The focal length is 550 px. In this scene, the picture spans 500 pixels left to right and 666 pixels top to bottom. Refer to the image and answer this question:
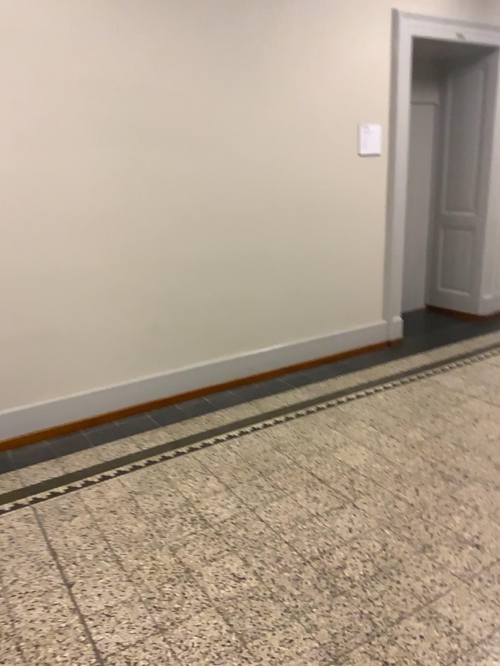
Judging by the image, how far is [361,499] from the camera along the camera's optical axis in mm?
2488

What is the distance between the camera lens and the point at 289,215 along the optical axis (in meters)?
3.88

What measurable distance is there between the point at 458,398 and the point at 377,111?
7.07 feet

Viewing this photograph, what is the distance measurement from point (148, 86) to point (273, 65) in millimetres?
892

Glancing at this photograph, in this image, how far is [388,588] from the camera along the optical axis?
1.96m

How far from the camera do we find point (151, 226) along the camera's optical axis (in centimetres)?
335

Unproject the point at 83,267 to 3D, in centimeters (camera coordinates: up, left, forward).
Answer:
(33, 95, 317)

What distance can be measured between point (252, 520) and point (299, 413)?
42.9 inches

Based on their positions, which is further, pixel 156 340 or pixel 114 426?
pixel 156 340

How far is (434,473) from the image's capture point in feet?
8.73

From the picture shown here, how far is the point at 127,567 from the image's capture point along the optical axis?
83.1 inches

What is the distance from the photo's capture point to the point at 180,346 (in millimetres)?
3635

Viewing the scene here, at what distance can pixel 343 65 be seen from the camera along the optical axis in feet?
12.6

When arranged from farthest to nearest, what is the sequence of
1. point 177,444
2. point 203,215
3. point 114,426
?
point 203,215
point 114,426
point 177,444

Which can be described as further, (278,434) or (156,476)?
(278,434)

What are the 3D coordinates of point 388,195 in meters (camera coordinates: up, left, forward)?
(1.02, -1.08, 4.30)

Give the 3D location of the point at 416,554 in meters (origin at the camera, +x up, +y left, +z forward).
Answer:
(-0.88, -0.64, 2.12)

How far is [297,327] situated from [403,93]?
1.96m

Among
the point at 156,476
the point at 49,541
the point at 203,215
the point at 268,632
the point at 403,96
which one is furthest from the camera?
the point at 403,96

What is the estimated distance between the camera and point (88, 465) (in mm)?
2855

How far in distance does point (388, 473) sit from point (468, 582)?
74 cm

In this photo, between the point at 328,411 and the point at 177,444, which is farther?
the point at 328,411

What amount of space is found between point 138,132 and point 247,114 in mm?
759
